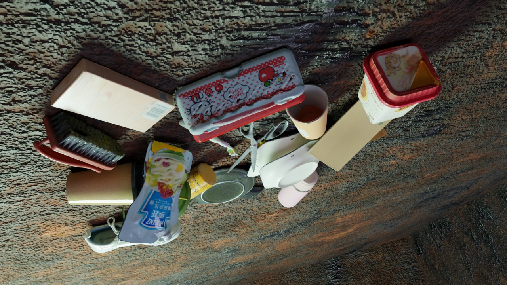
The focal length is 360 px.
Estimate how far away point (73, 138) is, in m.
0.561
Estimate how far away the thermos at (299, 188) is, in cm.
104.4
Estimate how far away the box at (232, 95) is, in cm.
59.7
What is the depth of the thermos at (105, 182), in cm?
70.5
